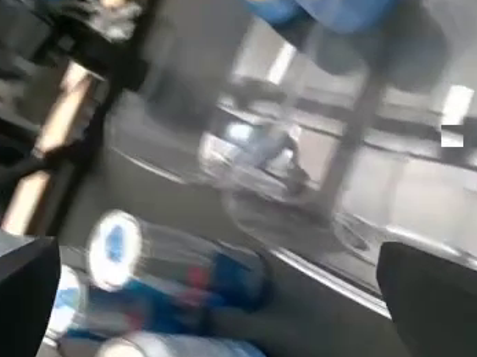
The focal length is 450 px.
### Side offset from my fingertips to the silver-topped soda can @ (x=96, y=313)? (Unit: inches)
left by 2.7

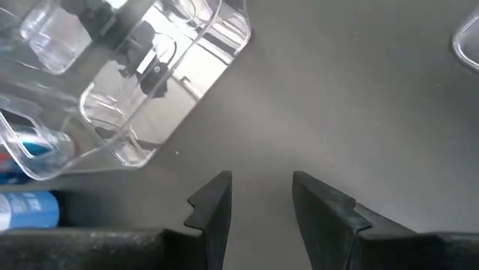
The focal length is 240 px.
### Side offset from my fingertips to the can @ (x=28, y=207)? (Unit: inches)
left by 9.8

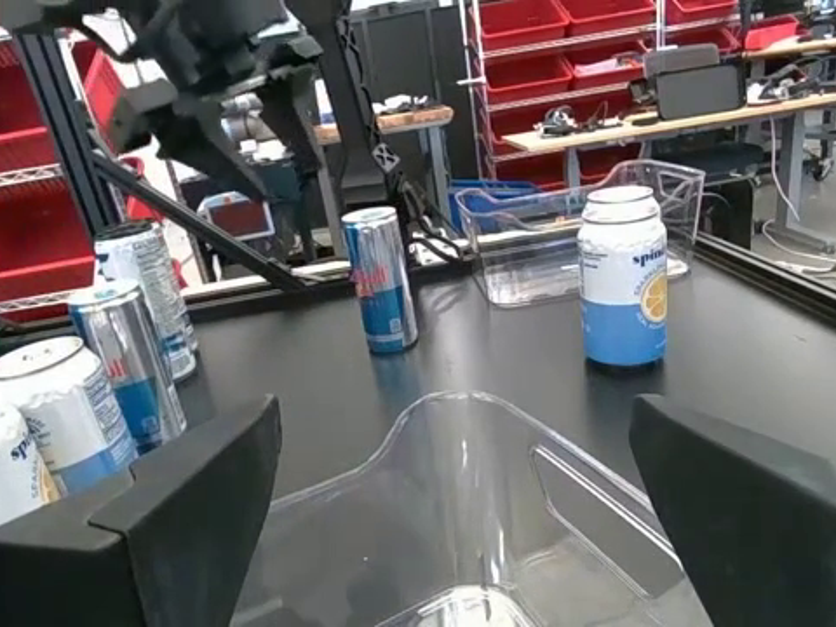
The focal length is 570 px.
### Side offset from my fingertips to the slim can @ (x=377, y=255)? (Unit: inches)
left by 1.4

